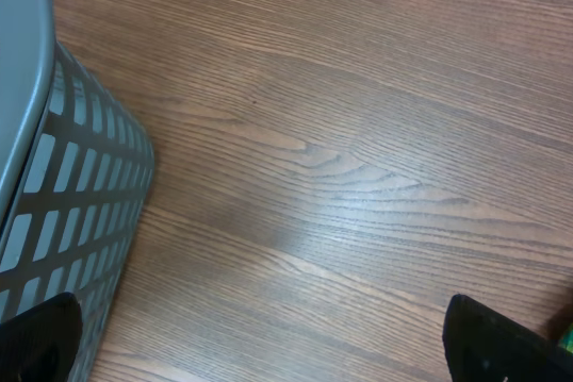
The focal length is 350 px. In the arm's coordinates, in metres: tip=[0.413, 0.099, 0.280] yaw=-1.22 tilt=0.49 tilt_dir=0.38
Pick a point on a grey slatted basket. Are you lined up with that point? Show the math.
Grey slatted basket: pixel (45, 181)
Going straight down, the gripper lands at: (261, 231)
Gap right in the picture: about -0.103 m
Gap up in the picture: about 0.040 m
Picture right, in the arm's axes = (cos(yaw), sin(yaw)) = (cos(-1.22), sin(-1.22)) = (0.344, -0.939)
Picture up, in the arm's axes = (-sin(yaw), cos(yaw)) = (0.939, 0.344)
Move = gap right * picture right + gap up * picture up = -0.103 * (0.344, -0.939) + 0.040 * (0.939, 0.344) = (0.002, 0.110) m
Target = tip + move = (0.413, 0.099) + (0.002, 0.110) = (0.415, 0.209) m
Length of the move = sqrt(0.002^2 + 0.110^2) = 0.110 m
Lined up (within 0.02 m)? 0.110 >= 0.02, so no
